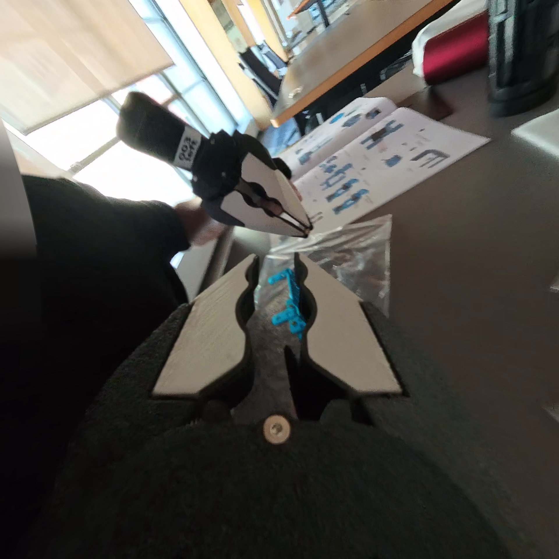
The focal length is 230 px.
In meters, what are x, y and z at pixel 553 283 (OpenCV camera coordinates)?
(0.181, 0.003, 0.154)

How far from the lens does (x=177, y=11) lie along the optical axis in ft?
10.745

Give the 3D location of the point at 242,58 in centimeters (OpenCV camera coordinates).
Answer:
(-18.6, -111.3, 118.2)

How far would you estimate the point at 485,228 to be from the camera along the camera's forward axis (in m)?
0.202

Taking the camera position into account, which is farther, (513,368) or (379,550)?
(513,368)

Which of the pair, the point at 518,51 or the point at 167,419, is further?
the point at 518,51

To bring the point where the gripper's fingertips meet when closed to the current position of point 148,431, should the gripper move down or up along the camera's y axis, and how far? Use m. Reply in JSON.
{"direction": "down", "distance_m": 0.051}

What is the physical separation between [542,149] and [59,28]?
3.121 m

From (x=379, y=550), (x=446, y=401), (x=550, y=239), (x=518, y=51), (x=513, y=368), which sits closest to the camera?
(x=379, y=550)

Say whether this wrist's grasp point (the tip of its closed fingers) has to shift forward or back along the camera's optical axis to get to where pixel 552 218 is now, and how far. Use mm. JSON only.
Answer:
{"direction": "forward", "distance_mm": 25}

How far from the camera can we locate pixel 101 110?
2.079 metres

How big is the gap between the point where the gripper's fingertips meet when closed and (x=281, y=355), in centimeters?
13.3

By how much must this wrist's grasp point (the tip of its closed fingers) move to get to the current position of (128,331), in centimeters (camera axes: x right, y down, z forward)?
(-20.1, 8.5, 16.1)

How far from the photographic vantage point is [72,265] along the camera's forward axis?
0.902 ft

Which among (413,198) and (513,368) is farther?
(413,198)

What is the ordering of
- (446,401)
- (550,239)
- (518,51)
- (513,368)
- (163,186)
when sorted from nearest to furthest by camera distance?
(446,401), (513,368), (550,239), (518,51), (163,186)

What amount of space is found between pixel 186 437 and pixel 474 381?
0.578ft

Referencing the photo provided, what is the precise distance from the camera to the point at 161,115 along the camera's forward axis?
0.647 feet

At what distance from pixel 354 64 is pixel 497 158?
2.705ft

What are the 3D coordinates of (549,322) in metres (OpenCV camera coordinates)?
(0.166, 0.027, 0.144)

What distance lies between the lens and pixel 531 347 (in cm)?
14.2

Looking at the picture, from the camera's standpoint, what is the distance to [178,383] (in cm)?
6.5

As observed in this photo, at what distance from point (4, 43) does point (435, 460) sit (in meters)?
2.801

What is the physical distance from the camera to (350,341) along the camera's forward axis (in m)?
0.077

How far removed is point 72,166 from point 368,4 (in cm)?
219.1

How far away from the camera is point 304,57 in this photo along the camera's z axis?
1.508m

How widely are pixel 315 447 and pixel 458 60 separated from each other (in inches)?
20.73
